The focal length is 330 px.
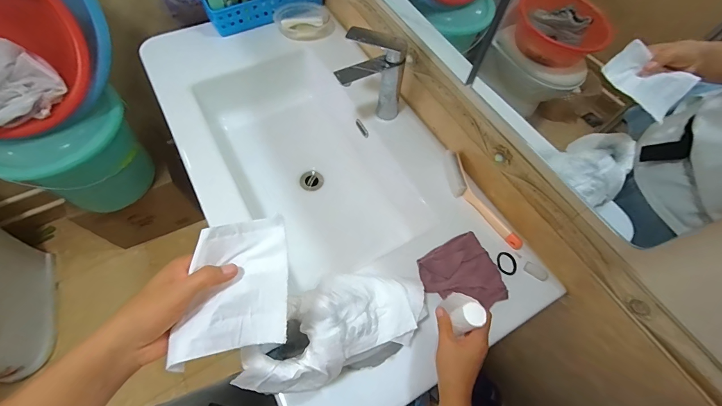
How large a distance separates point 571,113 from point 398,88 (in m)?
1.458

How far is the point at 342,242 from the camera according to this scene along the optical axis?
0.882 metres

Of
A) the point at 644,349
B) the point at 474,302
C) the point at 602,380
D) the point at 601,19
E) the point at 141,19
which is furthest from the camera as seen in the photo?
the point at 601,19

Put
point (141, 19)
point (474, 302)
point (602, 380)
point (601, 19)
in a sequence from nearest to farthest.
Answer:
point (474, 302) → point (602, 380) → point (141, 19) → point (601, 19)

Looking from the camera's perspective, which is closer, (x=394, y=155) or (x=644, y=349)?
(x=644, y=349)

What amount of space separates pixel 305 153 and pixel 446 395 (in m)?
0.711

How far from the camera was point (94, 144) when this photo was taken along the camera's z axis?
2.828 ft

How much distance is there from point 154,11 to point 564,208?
1259 millimetres

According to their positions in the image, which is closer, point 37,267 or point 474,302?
point 474,302

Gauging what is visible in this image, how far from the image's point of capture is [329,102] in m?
0.925

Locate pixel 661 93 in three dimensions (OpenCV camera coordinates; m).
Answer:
(0.446, -0.163, 0.486)

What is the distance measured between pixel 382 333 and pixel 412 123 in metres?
0.478

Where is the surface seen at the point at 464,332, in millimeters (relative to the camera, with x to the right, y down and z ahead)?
(146, 183, 461)

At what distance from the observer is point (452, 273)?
569 mm

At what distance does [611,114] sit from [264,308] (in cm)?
211.4

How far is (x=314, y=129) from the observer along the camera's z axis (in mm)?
942

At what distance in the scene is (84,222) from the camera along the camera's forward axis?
1.183 meters

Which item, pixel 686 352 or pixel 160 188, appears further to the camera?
pixel 160 188

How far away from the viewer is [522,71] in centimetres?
145.2

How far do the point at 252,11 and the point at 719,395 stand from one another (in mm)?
1124

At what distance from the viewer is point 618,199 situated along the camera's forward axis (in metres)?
0.692

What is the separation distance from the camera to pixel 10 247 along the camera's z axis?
118.0cm

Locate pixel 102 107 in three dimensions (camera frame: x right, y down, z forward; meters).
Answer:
(-0.689, -0.256, 0.873)
